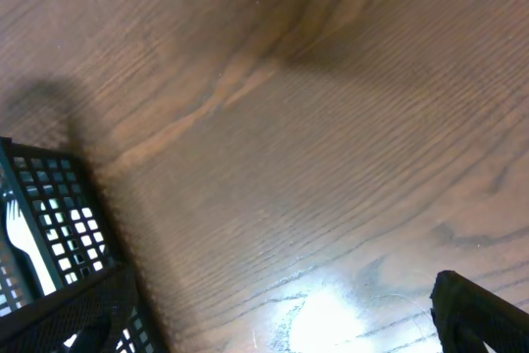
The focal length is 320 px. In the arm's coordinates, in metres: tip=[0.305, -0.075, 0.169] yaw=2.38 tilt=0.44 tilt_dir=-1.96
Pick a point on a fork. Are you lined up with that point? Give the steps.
Fork: at (17, 229)
Where the gripper would land: (317, 213)
Gap right in the picture ≈ -0.295 m
Gap up in the picture ≈ -0.026 m
Picture right, in the arm's axes = (cos(yaw), sin(yaw)) = (cos(2.38), sin(2.38)) = (-0.724, 0.690)
Picture up, in the arm's axes = (-sin(yaw), cos(yaw)) = (-0.690, -0.724)
Move = gap right · picture right + gap up · picture up = -0.295 · (-0.724, 0.690) + (-0.026) · (-0.690, -0.724) = (0.232, -0.185) m
Target = tip + move = (0.305, -0.075) + (0.232, -0.185) = (0.537, -0.260) m
Length of the move = √(0.232² + (-0.185)²) = 0.297 m
Lined up (within 0.02 m)? 0.297 ≥ 0.02, so no
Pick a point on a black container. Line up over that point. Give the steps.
Black container: at (32, 176)
Where the gripper would land: (317, 213)
Gap right in the picture ≈ -0.217 m
Gap up in the picture ≈ 0.029 m
Picture right, in the arm's axes = (cos(yaw), sin(yaw)) = (cos(2.38), sin(2.38)) = (-0.724, 0.690)
Picture up, in the arm's axes = (-sin(yaw), cos(yaw)) = (-0.690, -0.724)
Move = gap right · picture right + gap up · picture up = -0.217 · (-0.724, 0.690) + 0.029 · (-0.690, -0.724) = (0.137, -0.171) m
Target = tip + move = (0.305, -0.075) + (0.137, -0.171) = (0.442, -0.246) m
Length of the move = √(0.137² + (-0.171)²) = 0.219 m
Already lined up (within 0.02 m)? 0.219 ≥ 0.02, so no
